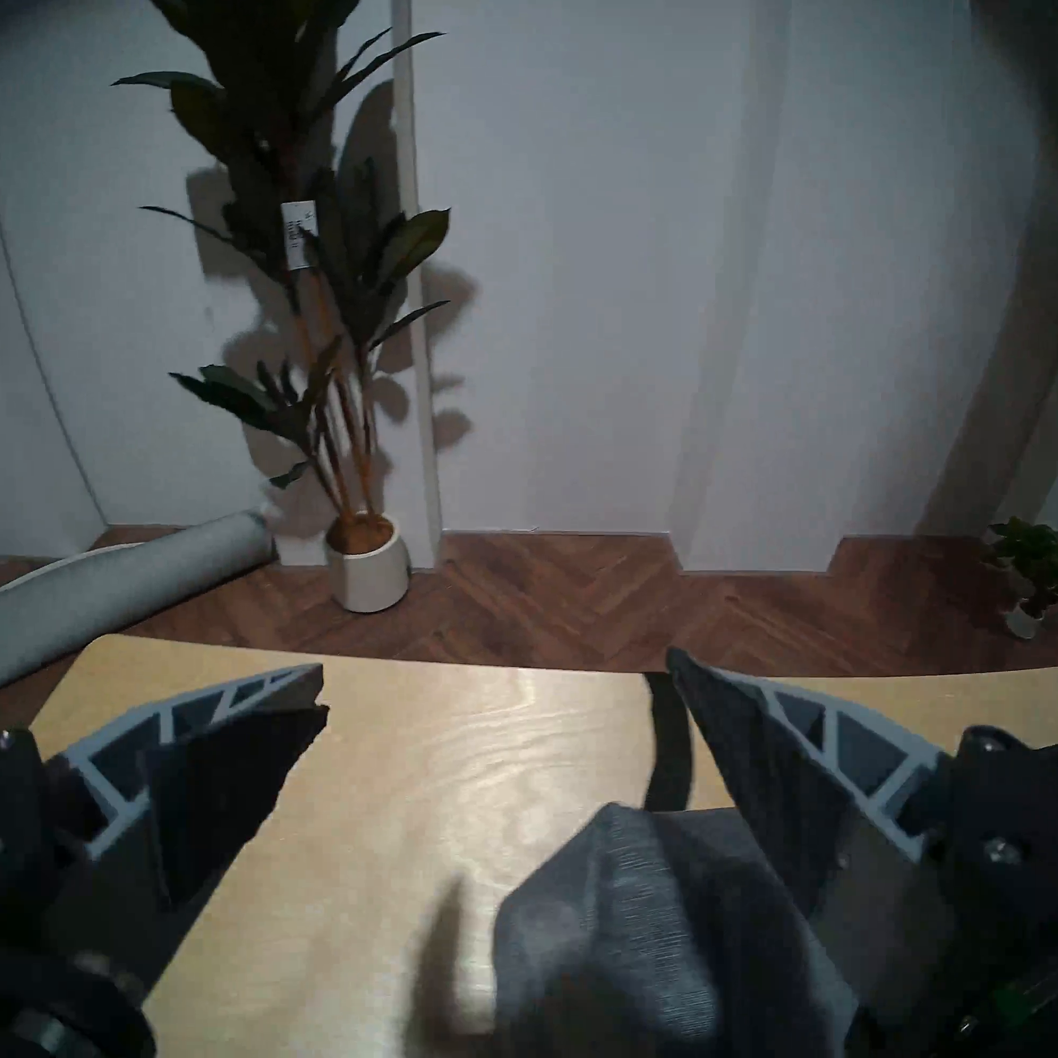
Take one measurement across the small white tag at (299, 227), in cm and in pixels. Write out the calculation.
Real size ≈ 12.4 cm
Opposite edges: (297, 202), (304, 267)
Apparent size = √((304 - 297)² + (267 - 202)²) = 65 px
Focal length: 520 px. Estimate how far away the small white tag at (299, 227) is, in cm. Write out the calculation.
Distance from the camera = focal length × real size / apparent size = 520 × 12.4 / 65 = 99.2 cm
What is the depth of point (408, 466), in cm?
143.8
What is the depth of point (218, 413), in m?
1.532
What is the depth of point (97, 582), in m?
1.331
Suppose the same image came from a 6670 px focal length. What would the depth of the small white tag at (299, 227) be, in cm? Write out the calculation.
Distance from the camera = focal length × real size / apparent size = 6670 × 12.4 / 65 = 1272.4 cm
